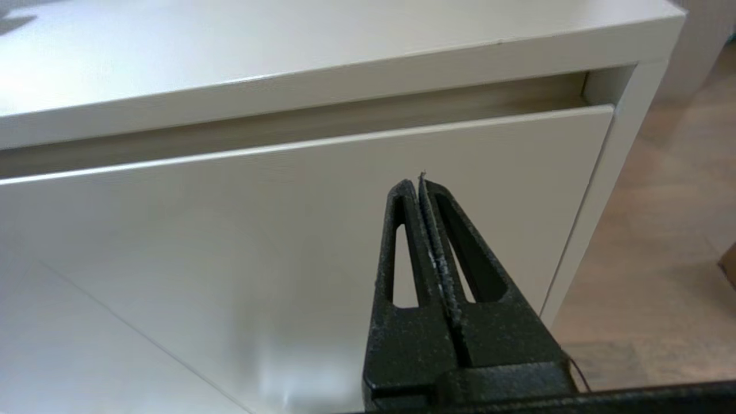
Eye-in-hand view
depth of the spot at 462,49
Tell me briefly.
Roughly 20.8 centimetres.
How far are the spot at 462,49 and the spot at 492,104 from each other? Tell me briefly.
4.8 centimetres or so.
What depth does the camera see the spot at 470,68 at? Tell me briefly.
The depth is 21.7 centimetres.
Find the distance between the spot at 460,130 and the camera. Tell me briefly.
23.1 centimetres, roughly.
